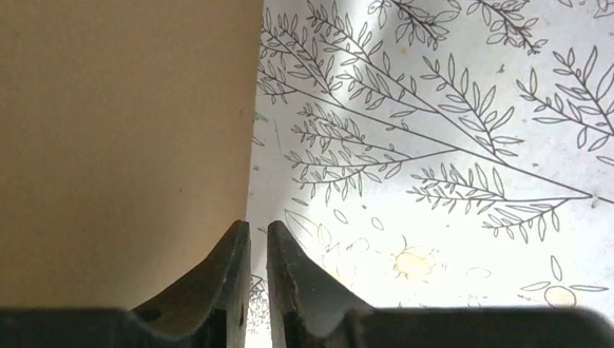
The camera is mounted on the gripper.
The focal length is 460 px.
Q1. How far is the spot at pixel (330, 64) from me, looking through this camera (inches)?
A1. 6.5 in.

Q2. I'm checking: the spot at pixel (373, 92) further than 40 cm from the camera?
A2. No.

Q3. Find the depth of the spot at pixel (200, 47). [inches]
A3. 5.6 in.

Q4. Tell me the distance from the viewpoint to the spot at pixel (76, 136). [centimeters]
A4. 10.6 cm.

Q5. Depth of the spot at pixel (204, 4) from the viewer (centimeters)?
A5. 13.8 cm.

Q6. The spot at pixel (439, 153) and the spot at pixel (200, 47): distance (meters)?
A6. 0.087 m.

